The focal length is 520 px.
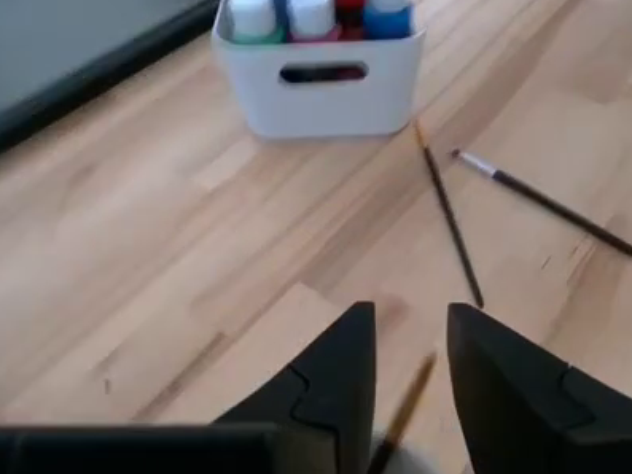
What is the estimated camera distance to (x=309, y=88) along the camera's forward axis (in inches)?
13.57

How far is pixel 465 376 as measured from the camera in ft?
0.292

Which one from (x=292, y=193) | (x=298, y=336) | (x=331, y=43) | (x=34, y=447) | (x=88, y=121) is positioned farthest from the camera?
(x=88, y=121)

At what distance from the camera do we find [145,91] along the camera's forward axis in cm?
44.0

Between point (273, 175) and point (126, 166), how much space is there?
0.108 m

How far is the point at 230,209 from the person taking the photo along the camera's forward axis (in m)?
0.351

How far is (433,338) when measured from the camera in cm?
27.9

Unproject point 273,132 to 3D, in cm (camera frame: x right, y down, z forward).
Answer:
(-3.0, -7.6, 38.2)

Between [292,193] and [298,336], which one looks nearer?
[298,336]

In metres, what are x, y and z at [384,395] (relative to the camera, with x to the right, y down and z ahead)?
(0.036, 0.082, 0.263)

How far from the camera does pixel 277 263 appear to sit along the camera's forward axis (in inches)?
12.62

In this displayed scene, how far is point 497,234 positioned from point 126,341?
22.9 centimetres

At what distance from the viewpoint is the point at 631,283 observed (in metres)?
0.287

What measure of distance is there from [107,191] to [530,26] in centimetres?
39.0

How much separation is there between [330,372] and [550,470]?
31 millimetres

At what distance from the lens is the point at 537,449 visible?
6.1 cm

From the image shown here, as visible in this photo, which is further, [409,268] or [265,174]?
[265,174]

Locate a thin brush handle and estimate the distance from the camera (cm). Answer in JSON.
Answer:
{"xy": [401, 411], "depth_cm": 25.6}
